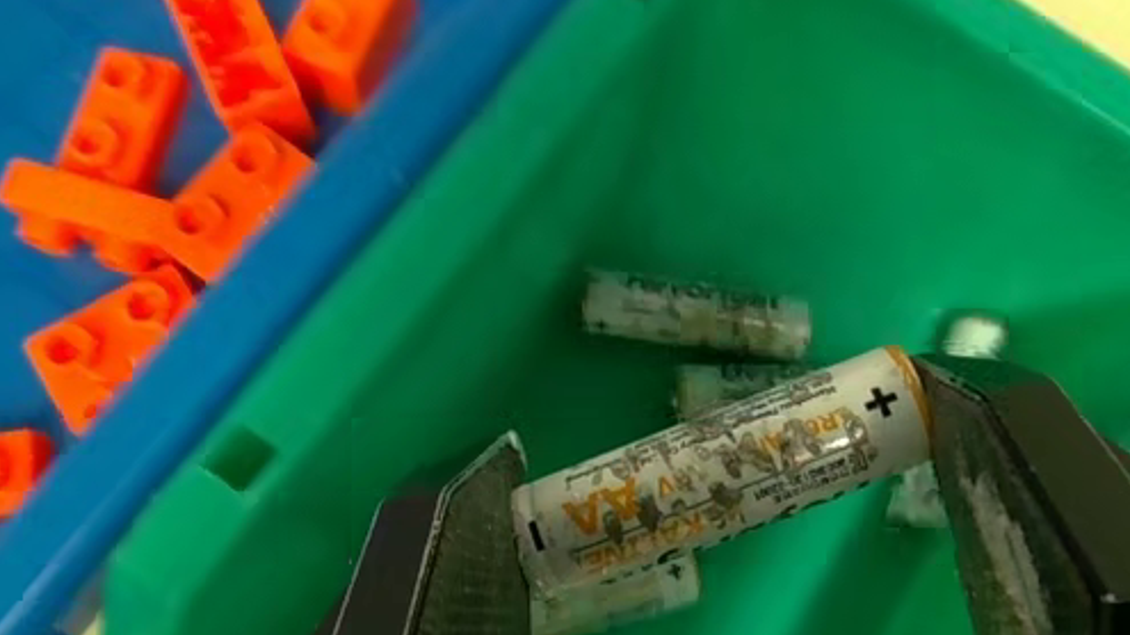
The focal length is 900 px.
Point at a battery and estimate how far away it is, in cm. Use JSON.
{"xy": [838, 428], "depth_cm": 10.0}
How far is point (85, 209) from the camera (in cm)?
16.9
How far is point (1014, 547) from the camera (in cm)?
7.1
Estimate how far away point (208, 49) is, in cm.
18.2
